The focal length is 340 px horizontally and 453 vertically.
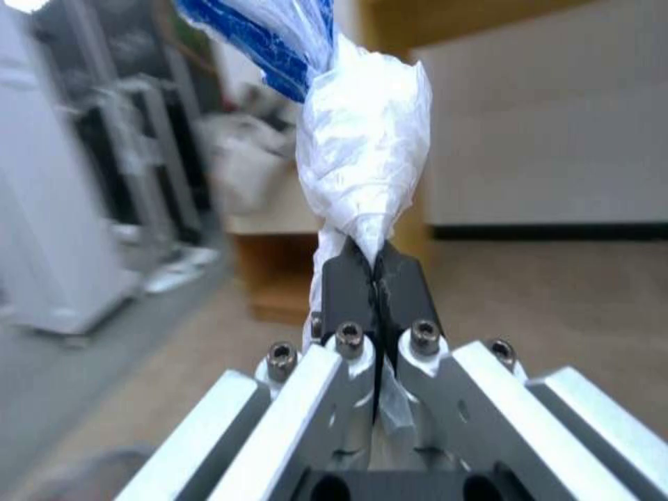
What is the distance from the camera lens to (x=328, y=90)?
13.5 cm

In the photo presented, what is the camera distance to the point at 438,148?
1237 millimetres

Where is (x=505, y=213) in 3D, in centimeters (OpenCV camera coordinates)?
(60.9, -9.4, 121.2)

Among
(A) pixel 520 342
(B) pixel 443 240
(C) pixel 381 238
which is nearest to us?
(C) pixel 381 238

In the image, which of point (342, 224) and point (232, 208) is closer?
point (342, 224)

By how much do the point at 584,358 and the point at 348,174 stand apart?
0.90 meters

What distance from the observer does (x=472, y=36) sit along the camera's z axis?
1077 millimetres

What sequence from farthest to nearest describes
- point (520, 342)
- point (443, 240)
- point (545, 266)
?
point (443, 240) > point (545, 266) > point (520, 342)

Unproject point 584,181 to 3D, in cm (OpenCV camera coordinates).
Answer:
(79.3, -15.8, 107.7)

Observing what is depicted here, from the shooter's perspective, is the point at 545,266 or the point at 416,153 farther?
the point at 545,266

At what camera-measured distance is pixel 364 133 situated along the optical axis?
0.427 ft

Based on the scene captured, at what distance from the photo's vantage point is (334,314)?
0.335 ft

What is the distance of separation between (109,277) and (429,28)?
5.416 feet

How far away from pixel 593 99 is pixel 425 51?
1.678 feet

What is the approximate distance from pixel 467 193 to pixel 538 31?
426 millimetres

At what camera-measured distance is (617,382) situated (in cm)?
72.7

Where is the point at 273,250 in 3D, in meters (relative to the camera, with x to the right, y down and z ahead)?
(-0.235, 0.006, 1.316)

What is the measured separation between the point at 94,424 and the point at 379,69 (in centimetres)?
125.9

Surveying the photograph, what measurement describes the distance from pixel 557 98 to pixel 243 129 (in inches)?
37.60

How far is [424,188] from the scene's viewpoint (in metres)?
1.24

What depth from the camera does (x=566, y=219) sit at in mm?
1132

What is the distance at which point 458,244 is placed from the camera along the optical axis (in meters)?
1.28

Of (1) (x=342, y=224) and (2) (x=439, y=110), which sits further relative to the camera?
(2) (x=439, y=110)
